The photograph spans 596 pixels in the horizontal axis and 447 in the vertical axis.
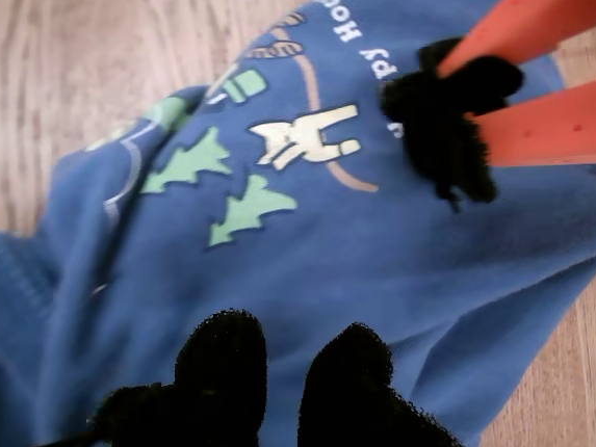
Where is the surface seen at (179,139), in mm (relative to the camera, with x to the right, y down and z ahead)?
(-41, -29, 123)

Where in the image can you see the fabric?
[313,267]

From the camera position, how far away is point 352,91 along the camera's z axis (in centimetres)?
14.4

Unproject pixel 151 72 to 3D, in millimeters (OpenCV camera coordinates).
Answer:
(-70, -72, 170)

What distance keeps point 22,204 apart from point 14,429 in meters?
0.088

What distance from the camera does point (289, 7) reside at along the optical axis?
18.8 cm

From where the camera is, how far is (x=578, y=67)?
0.668 feet

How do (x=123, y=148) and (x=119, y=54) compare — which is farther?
(x=119, y=54)

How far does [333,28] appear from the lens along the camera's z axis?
0.150 m

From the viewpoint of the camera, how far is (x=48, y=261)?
4.46 inches

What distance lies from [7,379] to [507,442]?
0.232 m

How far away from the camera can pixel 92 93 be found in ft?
0.538

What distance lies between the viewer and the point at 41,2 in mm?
161

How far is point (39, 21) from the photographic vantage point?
161 mm

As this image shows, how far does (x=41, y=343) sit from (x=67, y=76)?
0.386 ft

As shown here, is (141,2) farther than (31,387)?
Yes

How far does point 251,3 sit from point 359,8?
62mm

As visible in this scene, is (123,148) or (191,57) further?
(191,57)
